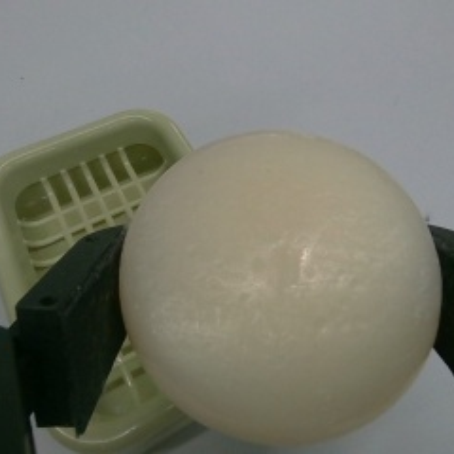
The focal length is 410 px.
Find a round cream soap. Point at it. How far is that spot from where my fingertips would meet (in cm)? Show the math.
Where the fingertips would meet: at (264, 254), depth ≈ 11.4 cm
Round cream soap: at (280, 271), depth ≈ 7.0 cm
Ahead = object depth - fingertip depth = 7.0 - 11.4 = -4.4 cm
Right of the fingertips ≈ -0.1 cm
Down from the fingertips ≈ 0.0 cm
Straight-line distance = √(ahead² + right² + down²) = √((-4.4)² + (-0.1)² + 0.0²) = 4.4 cm
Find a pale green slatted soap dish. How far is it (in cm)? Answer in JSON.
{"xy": [63, 190], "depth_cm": 18.0}
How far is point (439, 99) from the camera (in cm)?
23.6
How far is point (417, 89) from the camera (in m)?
0.239
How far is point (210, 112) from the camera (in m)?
0.226
